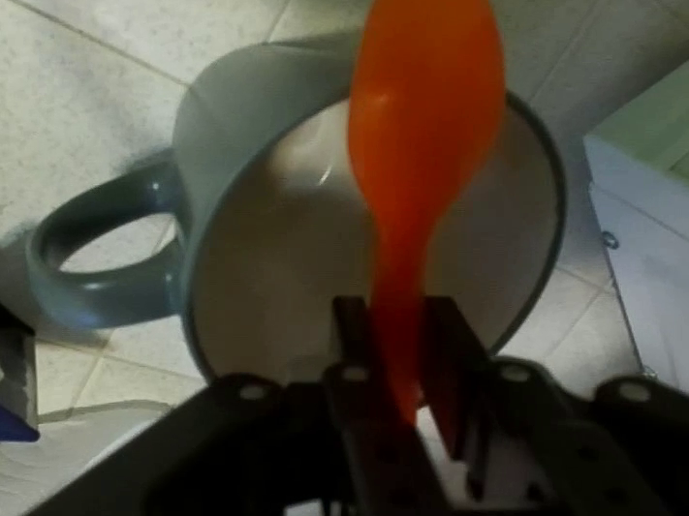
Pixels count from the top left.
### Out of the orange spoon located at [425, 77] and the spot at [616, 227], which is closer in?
The orange spoon located at [425, 77]

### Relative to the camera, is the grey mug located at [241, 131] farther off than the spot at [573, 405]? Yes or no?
Yes

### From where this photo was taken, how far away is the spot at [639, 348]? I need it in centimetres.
Approximately 37.1cm

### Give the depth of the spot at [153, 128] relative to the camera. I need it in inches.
Approximately 9.0in

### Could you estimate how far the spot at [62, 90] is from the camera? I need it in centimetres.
Approximately 21.1cm

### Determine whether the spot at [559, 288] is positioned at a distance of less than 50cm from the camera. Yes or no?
Yes

